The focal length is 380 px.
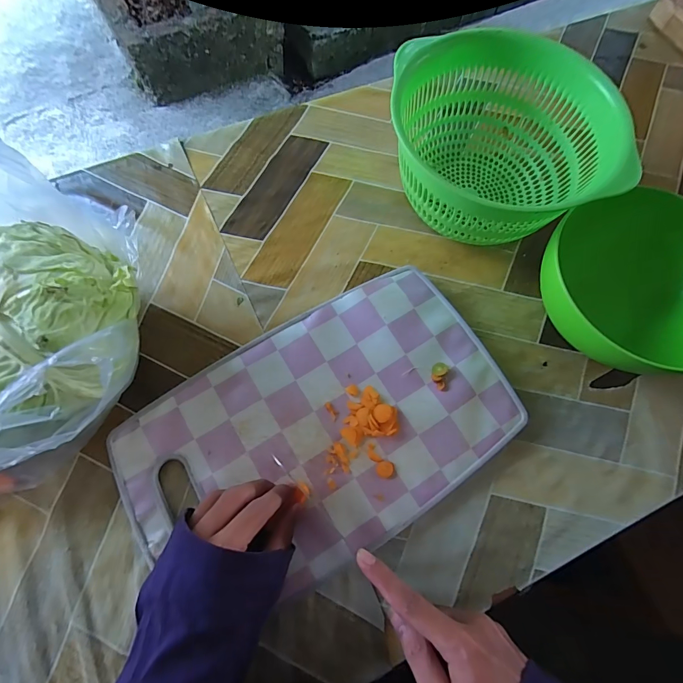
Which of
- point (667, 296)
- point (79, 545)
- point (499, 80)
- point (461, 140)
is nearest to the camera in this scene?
point (79, 545)

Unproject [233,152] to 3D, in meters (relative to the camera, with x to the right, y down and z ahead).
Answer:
(-0.134, -0.234, 0.475)

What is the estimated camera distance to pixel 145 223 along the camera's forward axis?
436 millimetres

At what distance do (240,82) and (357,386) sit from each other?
1.99m

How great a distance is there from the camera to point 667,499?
1.186 ft

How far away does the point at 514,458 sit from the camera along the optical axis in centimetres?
37.0

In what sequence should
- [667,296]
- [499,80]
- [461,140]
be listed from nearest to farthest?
[667,296]
[499,80]
[461,140]

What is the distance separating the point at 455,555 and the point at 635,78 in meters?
0.66

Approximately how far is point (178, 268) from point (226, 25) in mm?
1726

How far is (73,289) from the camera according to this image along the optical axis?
296mm

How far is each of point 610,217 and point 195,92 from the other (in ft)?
6.44

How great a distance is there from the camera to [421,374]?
38.1 cm

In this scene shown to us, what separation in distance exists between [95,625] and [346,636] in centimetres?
20.5

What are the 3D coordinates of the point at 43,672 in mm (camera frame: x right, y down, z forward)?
(-234, 259, 301)

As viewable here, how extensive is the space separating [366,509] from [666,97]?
664 mm

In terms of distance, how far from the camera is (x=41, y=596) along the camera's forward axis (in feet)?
1.04

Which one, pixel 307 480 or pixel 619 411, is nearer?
pixel 307 480

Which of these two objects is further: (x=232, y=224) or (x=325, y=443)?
(x=232, y=224)

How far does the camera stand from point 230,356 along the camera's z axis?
0.39 m

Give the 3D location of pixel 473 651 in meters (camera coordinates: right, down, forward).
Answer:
(0.086, 0.202, 0.250)

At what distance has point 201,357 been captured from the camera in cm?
38.7

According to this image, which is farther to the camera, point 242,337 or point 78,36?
point 78,36

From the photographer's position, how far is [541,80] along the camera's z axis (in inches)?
16.09
